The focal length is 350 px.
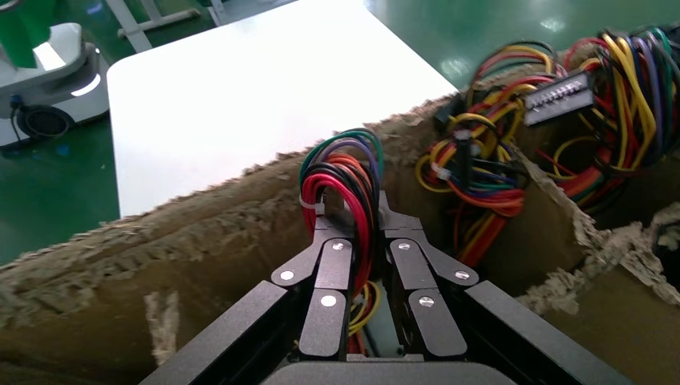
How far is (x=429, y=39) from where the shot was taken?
1.67m

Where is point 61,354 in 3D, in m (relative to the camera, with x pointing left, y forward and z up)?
(0.152, 0.187, -0.086)

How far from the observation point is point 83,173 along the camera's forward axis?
1.43m

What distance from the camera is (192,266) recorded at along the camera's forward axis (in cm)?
18.2

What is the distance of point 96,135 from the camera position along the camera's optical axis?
1.55 m

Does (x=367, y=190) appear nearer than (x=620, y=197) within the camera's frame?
Yes

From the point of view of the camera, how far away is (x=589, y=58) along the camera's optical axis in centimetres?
17.7

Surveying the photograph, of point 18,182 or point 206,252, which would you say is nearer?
point 206,252

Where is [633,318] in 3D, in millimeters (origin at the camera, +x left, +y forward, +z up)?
(-129, 154, -54)

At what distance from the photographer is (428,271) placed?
0.334 ft

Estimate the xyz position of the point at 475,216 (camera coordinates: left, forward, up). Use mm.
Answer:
(-76, 201, -11)

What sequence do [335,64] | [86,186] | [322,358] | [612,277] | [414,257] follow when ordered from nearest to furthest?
[322,358] → [414,257] → [612,277] → [335,64] → [86,186]

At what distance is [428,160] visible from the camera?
19.0 cm

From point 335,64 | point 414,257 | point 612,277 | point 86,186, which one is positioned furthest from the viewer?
point 86,186

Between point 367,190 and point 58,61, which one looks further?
point 58,61

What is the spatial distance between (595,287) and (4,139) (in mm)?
2086

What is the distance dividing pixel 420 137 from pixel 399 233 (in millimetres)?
79

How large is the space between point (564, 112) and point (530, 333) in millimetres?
103

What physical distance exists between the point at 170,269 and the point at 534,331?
0.16 metres

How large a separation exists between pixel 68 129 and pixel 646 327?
2039 mm

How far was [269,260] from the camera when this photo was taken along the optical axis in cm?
20.3

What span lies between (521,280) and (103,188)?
156.5cm

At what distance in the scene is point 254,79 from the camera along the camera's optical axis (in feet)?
2.09
